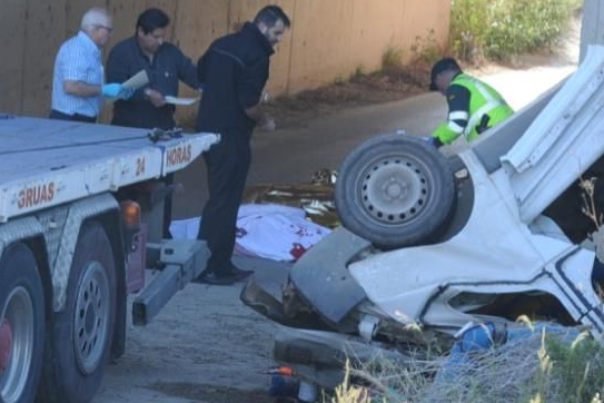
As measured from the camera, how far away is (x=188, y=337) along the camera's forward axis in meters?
22.8

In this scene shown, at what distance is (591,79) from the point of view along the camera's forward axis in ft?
56.7

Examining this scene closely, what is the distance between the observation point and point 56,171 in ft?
56.8

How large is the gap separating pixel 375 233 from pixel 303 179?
716 inches

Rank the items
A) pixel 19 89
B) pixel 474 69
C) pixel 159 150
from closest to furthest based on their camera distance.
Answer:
pixel 159 150
pixel 19 89
pixel 474 69

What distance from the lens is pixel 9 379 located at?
55.9 feet

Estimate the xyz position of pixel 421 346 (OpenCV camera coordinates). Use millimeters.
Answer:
(562, 685, 17299)

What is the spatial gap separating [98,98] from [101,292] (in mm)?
5314

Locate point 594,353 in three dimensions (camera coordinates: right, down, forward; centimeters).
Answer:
(122, 63, 1528)

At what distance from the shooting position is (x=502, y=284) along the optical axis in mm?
17117

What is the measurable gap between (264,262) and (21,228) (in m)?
11.3

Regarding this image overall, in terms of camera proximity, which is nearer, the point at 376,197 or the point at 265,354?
the point at 376,197

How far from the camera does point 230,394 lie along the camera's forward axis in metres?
19.6

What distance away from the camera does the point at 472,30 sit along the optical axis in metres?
60.4

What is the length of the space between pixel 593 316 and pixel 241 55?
362 inches

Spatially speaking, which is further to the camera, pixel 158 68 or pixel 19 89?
pixel 19 89

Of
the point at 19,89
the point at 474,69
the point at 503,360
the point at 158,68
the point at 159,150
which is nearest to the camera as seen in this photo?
the point at 503,360

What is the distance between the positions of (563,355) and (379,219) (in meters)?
2.60

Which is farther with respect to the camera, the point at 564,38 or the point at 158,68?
the point at 564,38

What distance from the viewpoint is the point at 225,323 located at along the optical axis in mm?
23664

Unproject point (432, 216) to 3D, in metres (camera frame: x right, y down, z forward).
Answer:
(0.62, 0.07, 17.35)

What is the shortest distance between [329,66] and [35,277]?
1340 inches

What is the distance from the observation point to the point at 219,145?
1021 inches
